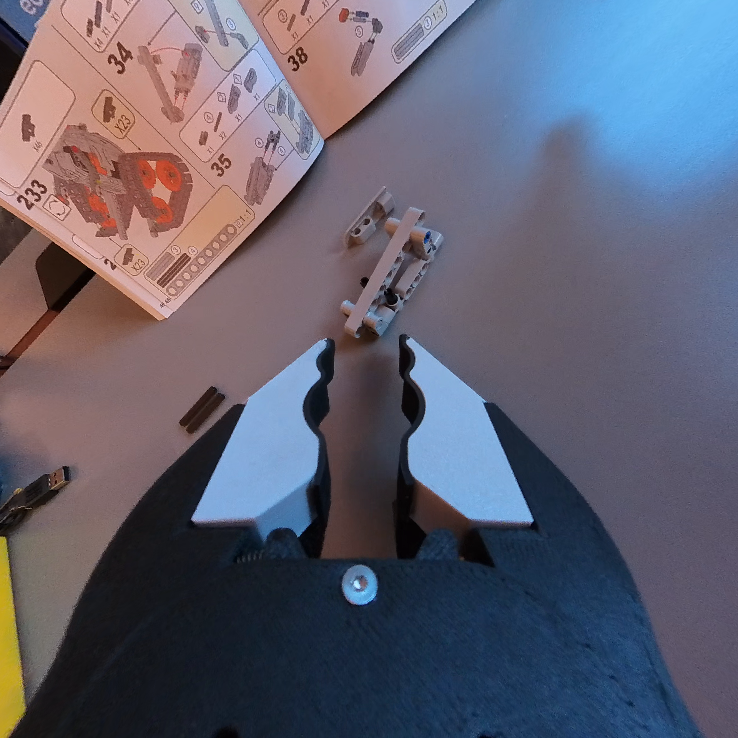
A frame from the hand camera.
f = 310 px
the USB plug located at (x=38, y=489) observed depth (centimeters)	21.6
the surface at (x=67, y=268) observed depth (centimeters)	31.1
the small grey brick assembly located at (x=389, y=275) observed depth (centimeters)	15.9
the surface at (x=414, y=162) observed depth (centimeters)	19.4
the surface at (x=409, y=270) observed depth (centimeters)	16.4
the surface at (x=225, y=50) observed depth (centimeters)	17.1
